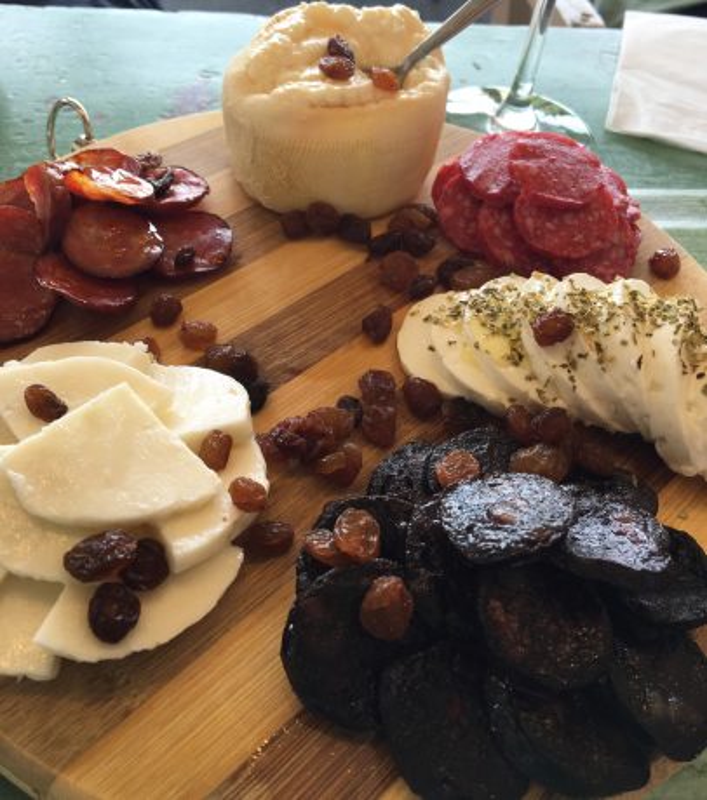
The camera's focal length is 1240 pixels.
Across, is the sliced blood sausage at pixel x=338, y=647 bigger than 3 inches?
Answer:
No.
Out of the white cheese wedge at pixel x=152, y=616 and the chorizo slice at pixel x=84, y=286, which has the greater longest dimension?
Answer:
white cheese wedge
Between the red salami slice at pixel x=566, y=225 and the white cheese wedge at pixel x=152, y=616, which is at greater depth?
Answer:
red salami slice
